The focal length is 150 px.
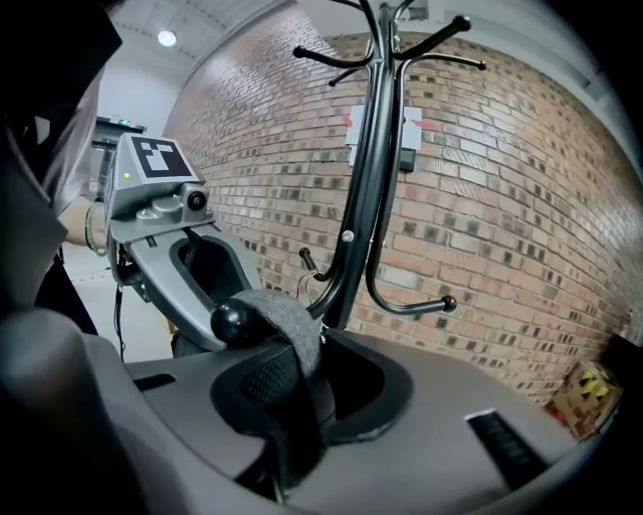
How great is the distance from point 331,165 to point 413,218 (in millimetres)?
379

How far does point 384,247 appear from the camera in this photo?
1.698 feet

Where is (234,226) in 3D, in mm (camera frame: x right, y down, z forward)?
(-525, -187, 847)

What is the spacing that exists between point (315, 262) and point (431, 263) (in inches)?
17.26

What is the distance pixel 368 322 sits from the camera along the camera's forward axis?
561mm

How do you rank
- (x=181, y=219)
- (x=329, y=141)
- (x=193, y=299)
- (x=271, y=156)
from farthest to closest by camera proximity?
1. (x=271, y=156)
2. (x=329, y=141)
3. (x=181, y=219)
4. (x=193, y=299)

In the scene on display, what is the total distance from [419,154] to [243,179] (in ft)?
2.913

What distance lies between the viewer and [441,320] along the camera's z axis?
0.447 metres

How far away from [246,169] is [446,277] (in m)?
1.100

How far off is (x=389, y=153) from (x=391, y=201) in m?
0.052

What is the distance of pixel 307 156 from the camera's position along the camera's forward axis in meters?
0.599

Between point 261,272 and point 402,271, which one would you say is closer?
point 402,271

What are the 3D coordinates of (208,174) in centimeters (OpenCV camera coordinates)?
(-90.3, -66.9, 97.2)

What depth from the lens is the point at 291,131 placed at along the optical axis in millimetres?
620

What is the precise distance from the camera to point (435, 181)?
417mm

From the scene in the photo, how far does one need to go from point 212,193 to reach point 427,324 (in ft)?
4.879

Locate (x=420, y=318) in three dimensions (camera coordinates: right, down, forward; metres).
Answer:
(0.369, 0.225, 0.479)

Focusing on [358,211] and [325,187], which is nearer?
[358,211]

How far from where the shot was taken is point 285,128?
2.079 ft

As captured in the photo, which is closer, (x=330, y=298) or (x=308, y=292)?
(x=330, y=298)

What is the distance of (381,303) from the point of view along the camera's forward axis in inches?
6.46

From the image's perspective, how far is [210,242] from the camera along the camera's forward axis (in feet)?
0.410

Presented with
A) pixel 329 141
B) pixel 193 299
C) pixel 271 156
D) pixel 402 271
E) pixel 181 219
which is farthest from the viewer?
pixel 271 156
